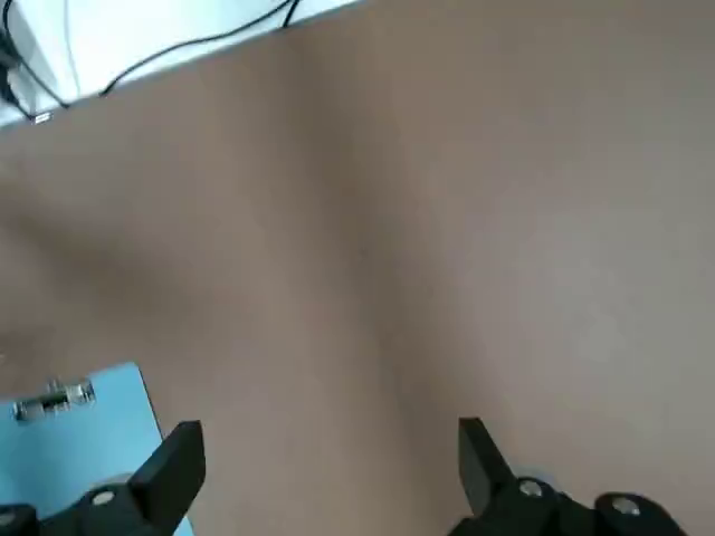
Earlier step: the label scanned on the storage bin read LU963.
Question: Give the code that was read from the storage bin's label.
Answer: LU963

Question: What's the as-the-crow-flies distance from the clipboard at column 78, row 451 to point column 489, row 340? A rough figure will do.
Answer: 555 mm.

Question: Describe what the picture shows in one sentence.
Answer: A robot gripper's two black fingers are over a plain brownish surface, with a light blue clipboard at the lower left and dark cables on a white area at the upper left.

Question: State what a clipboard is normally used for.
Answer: Holding papers for writing

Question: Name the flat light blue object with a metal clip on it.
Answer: It is a clipboard.

